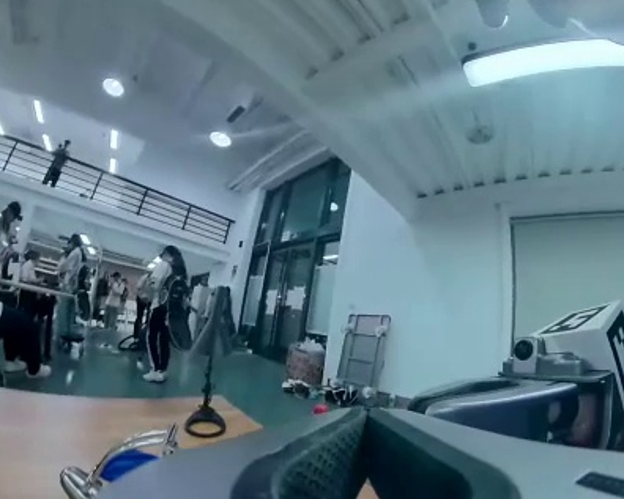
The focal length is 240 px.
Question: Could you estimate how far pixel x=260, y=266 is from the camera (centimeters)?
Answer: 555.0 cm, roughly.

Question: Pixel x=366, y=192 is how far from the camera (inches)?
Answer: It's about 139.8 in away.

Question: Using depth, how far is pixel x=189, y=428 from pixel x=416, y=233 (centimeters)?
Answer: I'd say 280.9 cm.

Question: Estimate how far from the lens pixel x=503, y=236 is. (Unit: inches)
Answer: The camera is 79.1 in from pixel x=503, y=236.

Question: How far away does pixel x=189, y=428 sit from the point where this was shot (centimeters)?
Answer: 63.1 cm or so.

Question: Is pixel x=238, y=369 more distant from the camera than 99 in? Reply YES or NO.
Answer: YES

